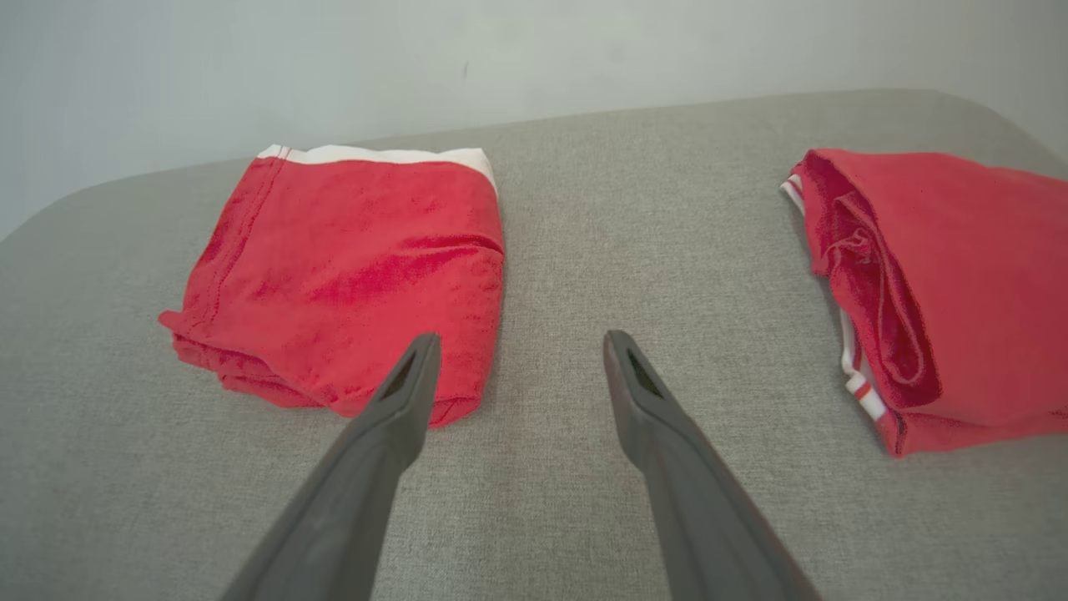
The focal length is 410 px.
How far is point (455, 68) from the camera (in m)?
0.492
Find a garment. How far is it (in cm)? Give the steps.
Pixel: (350, 267)
Edge pixels: (200, 256), (501, 294)
Size in the image = sqrt((501 - 200)^2 + (294 - 256)^2) = 303 px
Real size ≈ 16.1 cm
Depth = focal length * real size / size in the image = 410 * 16.1 / 303 = 21.8 cm
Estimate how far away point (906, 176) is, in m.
0.204
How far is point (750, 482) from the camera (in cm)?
16.8
